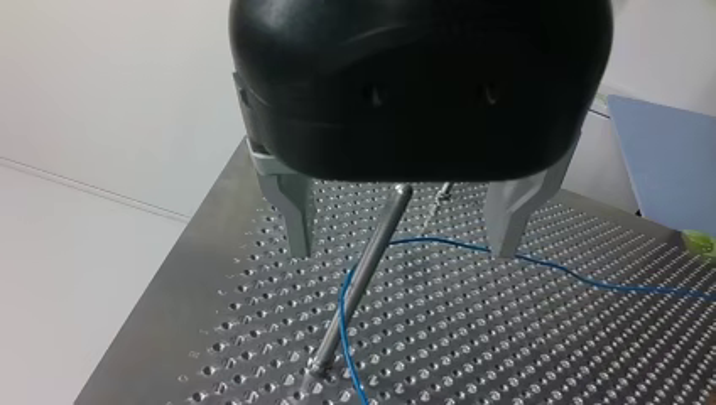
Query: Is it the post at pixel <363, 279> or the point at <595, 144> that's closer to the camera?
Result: the post at pixel <363, 279>
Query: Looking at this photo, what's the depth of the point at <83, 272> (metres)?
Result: about 1.181 m
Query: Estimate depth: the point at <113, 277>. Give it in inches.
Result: about 47.2 in
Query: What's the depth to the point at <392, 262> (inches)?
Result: about 19.5 in
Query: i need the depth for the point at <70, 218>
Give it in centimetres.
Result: about 130.2 cm
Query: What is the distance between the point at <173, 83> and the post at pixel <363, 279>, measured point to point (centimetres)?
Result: about 108.0 cm
